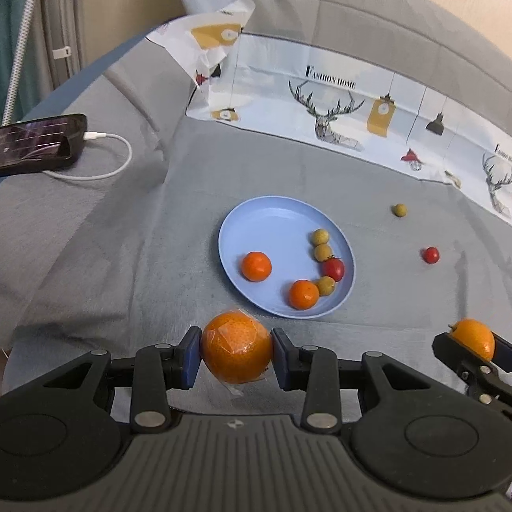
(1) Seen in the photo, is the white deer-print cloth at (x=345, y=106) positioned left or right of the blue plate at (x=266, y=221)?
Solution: Right
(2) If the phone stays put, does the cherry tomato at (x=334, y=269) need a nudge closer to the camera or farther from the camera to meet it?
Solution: Closer
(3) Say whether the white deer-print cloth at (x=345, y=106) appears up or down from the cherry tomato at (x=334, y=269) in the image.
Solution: Up
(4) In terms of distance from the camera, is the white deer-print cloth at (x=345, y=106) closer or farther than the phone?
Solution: Farther
